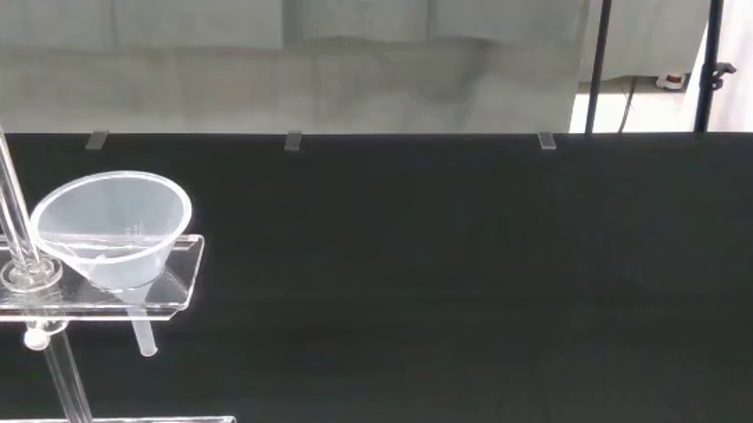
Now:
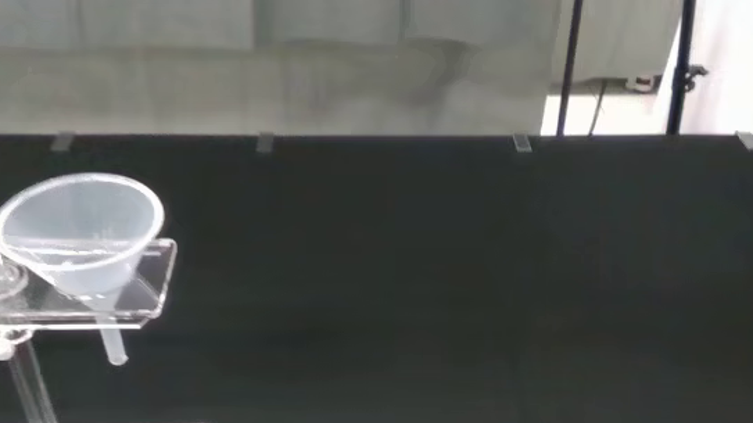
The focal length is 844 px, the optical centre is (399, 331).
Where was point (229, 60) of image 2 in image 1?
[259, 60]
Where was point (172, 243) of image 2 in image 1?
[200, 238]
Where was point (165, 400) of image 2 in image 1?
[194, 391]
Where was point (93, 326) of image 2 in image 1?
[125, 318]
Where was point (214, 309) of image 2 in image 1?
[241, 304]
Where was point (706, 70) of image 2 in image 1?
[734, 68]
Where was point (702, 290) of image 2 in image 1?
[725, 287]
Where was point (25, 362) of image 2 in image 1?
[60, 353]
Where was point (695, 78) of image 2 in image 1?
[723, 76]
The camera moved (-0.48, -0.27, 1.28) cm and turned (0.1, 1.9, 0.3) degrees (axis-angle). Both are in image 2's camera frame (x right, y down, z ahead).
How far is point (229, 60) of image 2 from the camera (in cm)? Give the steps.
Same point in image 1: (259, 60)
Lens distortion: small
Corrected for the turn = (259, 60) rotated by (-0.1, -1.9, -0.3) degrees = (229, 61)
Shift in y = 61 - 60 = 1 px, too small to triangulate
Depth by eye ≈ 146.2 cm
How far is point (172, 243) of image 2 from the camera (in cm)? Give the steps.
Same point in image 1: (200, 238)
Lens distortion: small
Corrected for the turn = (200, 238) rotated by (-0.1, -1.9, -0.3) degrees = (170, 240)
Shift in y = 240 - 243 = -3 px, too small to triangulate
Depth by eye ≈ 52.4 cm
